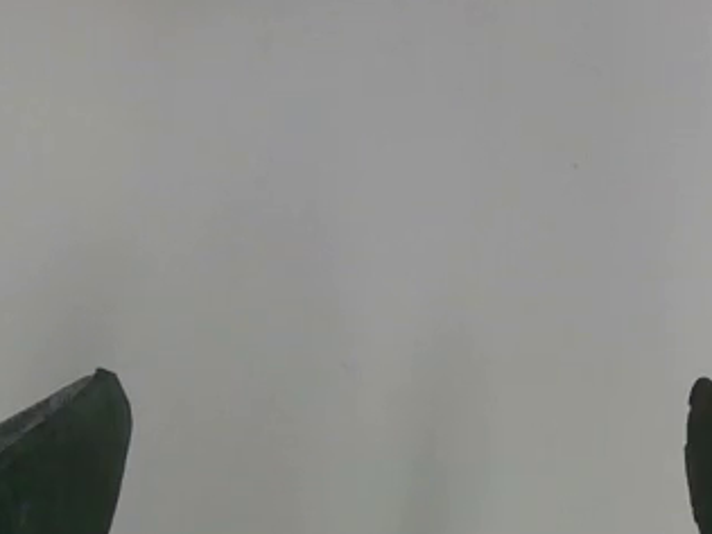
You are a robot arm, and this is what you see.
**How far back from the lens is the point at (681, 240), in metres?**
approx. 0.448 m

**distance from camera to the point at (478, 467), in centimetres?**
approx. 37.0 cm

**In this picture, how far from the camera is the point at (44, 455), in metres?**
approx. 0.118 m

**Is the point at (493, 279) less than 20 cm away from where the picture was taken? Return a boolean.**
false

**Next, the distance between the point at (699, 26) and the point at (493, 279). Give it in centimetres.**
approx. 21.2 cm

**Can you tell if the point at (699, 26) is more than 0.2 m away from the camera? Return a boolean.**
true

